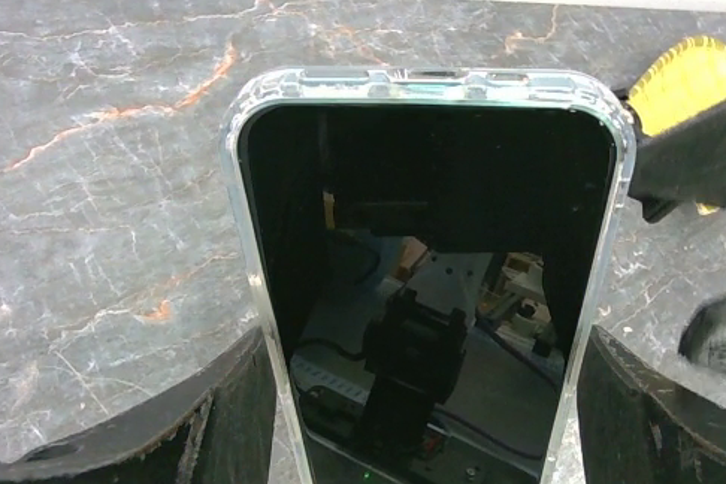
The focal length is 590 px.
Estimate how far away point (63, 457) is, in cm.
7.1
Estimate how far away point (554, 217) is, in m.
0.11
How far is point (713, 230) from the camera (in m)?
0.56
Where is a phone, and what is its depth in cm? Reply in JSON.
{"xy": [424, 212], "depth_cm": 11.4}
